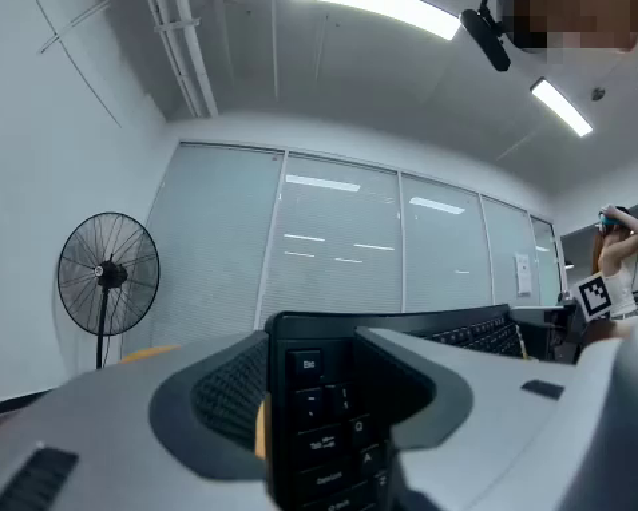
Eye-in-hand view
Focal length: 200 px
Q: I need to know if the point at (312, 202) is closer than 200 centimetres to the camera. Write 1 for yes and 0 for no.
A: 1
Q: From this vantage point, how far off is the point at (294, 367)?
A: 8.8 centimetres
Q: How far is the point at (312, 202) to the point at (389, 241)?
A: 43.0 centimetres
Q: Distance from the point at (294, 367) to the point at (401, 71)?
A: 175.1 centimetres
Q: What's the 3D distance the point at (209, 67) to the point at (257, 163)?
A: 98.3 centimetres
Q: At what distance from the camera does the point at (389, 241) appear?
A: 97.6 centimetres
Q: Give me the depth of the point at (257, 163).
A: 95.6 centimetres
